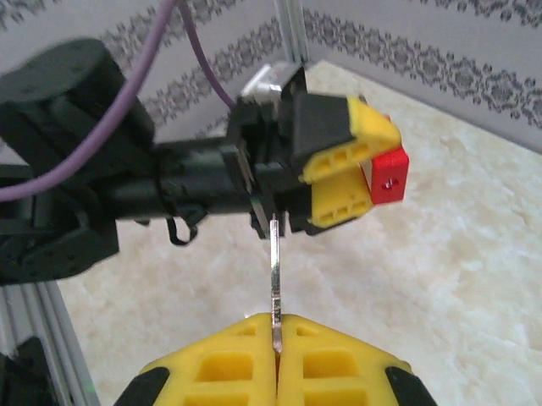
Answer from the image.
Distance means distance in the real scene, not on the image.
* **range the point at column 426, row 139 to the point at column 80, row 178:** 53.1 centimetres
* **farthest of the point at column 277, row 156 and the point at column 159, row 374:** the point at column 277, row 156
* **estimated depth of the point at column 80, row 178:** 20.2 centimetres
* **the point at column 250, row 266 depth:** 50.4 centimetres
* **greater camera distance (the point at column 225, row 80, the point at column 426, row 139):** the point at column 225, row 80
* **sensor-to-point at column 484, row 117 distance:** 53.7 centimetres
